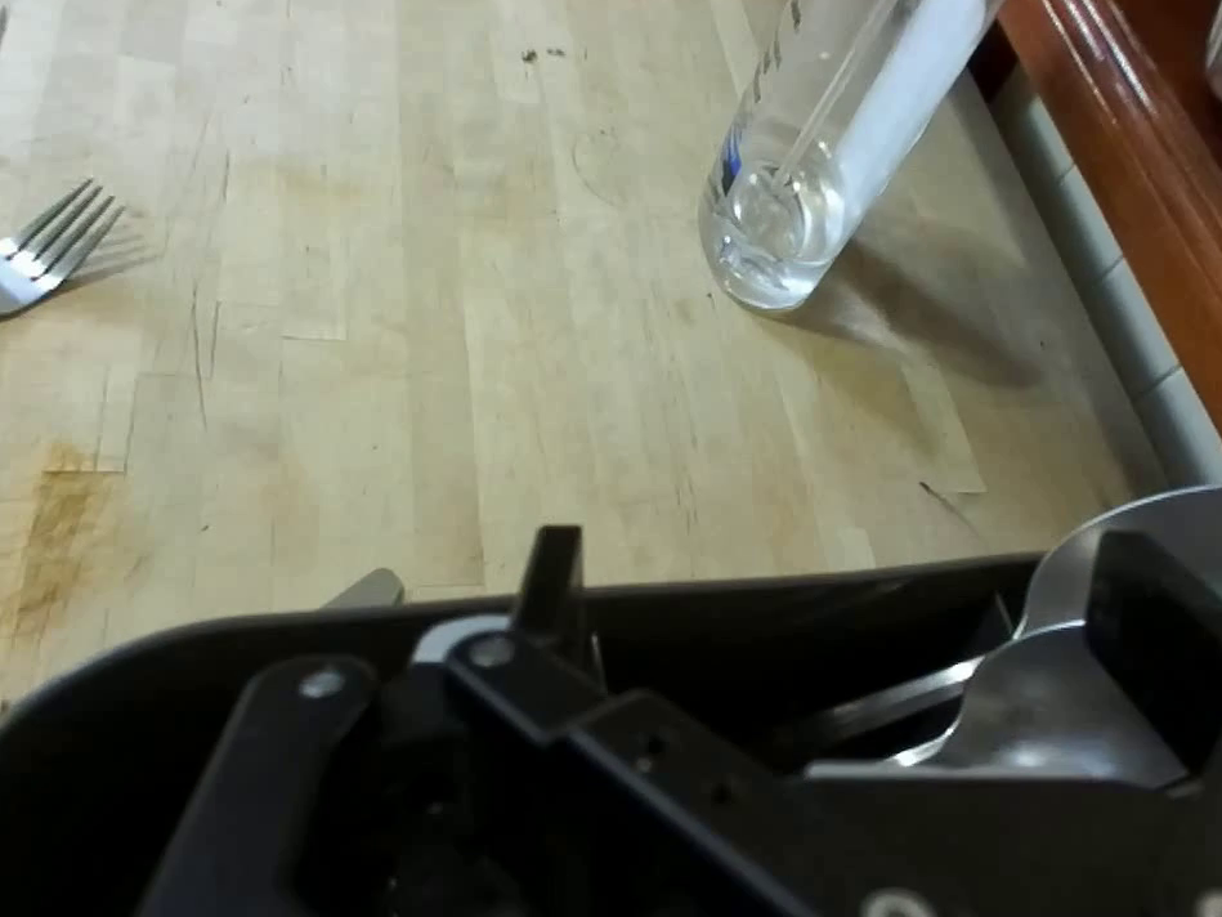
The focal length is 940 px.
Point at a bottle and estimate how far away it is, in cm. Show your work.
Position in the image: (869, 52)
Opposite edges: (753, 77), (900, 162)
Apparent size = sqrt((900 - 753)^2 + (162 - 77)^2) = 170 px
Physical size ≈ 7.0 cm
Depth = focal length * physical size / apparent size = 940 * 7.0 / 170 = 38.7 cm
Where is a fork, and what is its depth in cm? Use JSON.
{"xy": [16, 271], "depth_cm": 33.2}
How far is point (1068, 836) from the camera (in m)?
0.087
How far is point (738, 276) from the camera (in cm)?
43.9
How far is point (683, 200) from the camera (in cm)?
47.0
